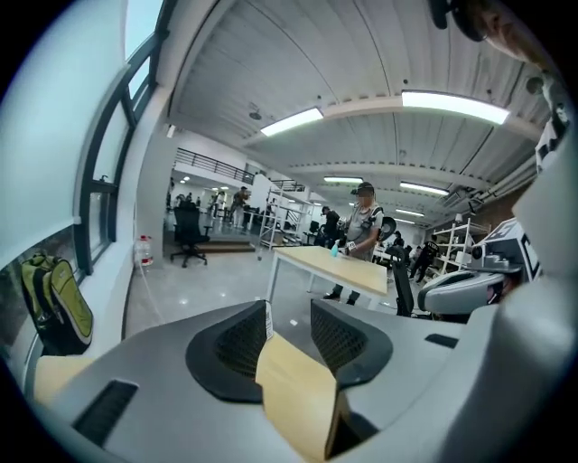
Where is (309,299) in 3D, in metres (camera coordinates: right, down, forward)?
(0.327, 0.935, 1.853)

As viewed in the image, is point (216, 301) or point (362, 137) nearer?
point (216, 301)

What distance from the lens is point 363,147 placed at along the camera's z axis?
2.28 metres

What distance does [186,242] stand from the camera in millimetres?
1885

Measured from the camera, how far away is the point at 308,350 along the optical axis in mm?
990

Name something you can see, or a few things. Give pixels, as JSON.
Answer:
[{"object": "person", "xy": [361, 240]}]

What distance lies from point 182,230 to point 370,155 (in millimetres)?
3957

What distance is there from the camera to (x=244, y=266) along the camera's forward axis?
2.49 m

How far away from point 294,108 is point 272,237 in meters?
3.12

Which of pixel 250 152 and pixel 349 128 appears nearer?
pixel 349 128

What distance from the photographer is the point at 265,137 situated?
8.221 ft

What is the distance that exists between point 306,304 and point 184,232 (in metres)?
2.25

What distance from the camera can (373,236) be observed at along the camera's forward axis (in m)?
1.44

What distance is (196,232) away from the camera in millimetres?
2217

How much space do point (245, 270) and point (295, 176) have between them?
12.082ft

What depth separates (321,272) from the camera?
987 millimetres

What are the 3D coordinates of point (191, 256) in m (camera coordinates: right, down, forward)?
(-1.762, 0.390, 2.206)

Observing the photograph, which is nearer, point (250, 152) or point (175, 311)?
point (175, 311)
